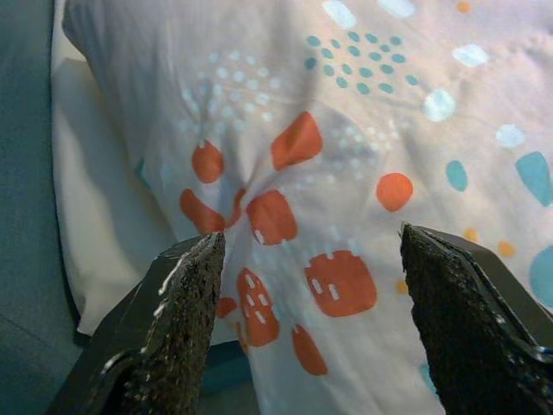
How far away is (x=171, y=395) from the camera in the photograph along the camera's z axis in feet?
0.222

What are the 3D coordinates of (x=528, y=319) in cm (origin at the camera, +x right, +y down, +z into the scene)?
(4.4, 2.0, 6.2)

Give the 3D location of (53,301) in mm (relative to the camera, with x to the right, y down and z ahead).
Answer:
(-200, 84, 309)

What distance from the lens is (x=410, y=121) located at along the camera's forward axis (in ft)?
0.603

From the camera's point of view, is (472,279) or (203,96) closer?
(472,279)

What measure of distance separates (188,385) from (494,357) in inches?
2.43

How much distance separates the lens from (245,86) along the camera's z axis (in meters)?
0.200

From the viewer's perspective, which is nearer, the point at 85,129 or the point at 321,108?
the point at 321,108

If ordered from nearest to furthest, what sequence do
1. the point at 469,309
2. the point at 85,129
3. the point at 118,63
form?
the point at 469,309 → the point at 118,63 → the point at 85,129

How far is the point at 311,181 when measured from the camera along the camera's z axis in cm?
18.1

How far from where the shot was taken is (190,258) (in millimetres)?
85

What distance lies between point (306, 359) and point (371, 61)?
166 millimetres

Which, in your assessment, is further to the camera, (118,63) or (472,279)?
(118,63)

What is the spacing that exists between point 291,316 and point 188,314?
0.118 metres

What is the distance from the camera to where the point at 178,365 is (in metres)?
0.070

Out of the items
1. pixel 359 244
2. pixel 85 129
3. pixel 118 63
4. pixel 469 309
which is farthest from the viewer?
pixel 85 129

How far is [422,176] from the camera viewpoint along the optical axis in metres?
0.174

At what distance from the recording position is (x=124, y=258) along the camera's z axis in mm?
322

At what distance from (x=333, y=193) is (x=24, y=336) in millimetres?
253

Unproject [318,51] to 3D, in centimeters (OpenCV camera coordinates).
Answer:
(2.2, -8.8, 19.8)

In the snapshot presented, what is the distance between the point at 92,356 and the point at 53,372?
311mm

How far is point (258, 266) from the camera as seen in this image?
19.3 centimetres

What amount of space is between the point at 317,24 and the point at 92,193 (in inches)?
10.88
